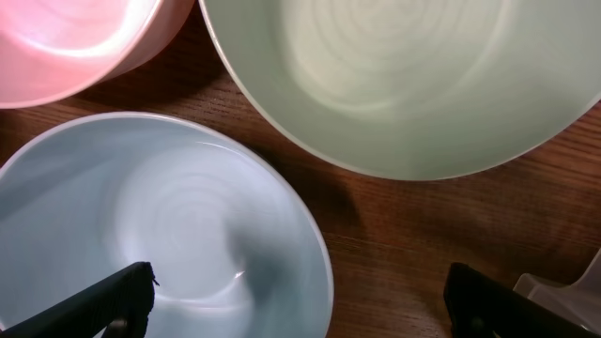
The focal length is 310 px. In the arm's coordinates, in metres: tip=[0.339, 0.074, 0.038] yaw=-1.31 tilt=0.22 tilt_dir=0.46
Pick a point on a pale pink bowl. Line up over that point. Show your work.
Pale pink bowl: at (73, 41)
Going straight down, the gripper lands at: (301, 245)
Error right in the picture ≈ -0.097 m
Error up in the picture ≈ 0.076 m
Picture right, in the arm's axes = (cos(yaw), sin(yaw)) = (cos(-1.31), sin(-1.31)) = (0.258, -0.966)
Picture up, in the arm's axes = (-sin(yaw), cos(yaw)) = (0.966, 0.258)
Move = error right × picture right + error up × picture up = -0.097 × (0.258, -0.966) + 0.076 × (0.966, 0.258) = (0.048, 0.113) m
Goal = tip + move = (0.339, 0.074) + (0.048, 0.113) = (0.387, 0.187) m
Length of the move = √(0.048² + 0.113²) = 0.123 m
Lined up already (within 0.02 m)? 0.123 ≥ 0.02, so no
